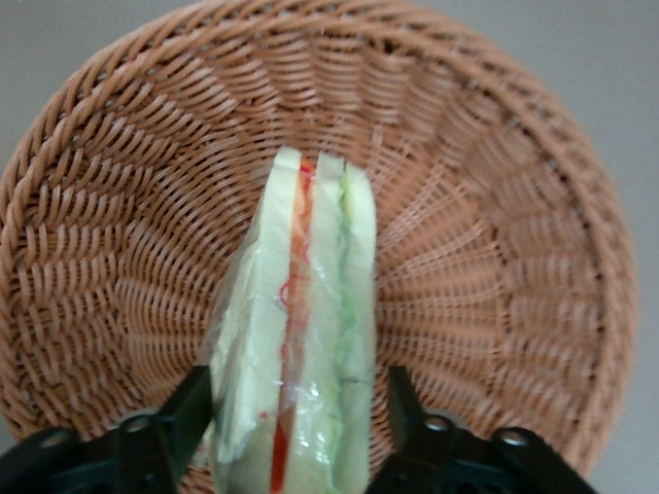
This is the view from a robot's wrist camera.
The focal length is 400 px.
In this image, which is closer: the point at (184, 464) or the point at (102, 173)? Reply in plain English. Pretty sure it's the point at (184, 464).
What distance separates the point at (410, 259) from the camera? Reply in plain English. It's 21.3 cm away.
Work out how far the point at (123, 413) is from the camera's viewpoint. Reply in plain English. Roughly 22.1 cm.
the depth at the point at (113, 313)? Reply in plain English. It's about 22.1 cm away.
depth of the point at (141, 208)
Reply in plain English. Around 21.5 cm.
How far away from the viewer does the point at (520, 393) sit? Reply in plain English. 20.7 cm from the camera.
